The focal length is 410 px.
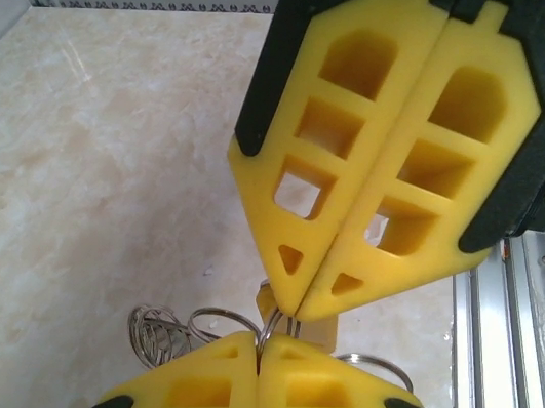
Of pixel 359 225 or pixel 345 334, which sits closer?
pixel 359 225

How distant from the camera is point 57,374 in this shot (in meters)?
0.331

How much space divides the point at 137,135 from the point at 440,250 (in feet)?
1.547

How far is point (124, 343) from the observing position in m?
0.343

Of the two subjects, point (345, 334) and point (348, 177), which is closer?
point (348, 177)

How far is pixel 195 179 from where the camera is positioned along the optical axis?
44.3cm

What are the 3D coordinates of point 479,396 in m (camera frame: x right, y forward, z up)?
(0.153, 0.300, -0.142)

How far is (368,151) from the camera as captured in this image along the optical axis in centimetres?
7.2

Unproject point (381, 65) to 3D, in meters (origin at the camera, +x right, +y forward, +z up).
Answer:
(0.019, 0.072, 0.024)

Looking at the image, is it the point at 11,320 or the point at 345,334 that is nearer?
the point at 345,334

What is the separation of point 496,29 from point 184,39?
2.000 feet

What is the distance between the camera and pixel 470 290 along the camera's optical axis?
34.9 centimetres

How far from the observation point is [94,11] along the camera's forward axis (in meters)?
0.680

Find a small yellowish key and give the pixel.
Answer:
(315, 333)

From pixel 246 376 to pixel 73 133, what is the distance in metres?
0.515

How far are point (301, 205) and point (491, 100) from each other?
1.127ft

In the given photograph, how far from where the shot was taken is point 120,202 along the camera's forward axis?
1.424 feet

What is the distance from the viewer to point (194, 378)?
72mm
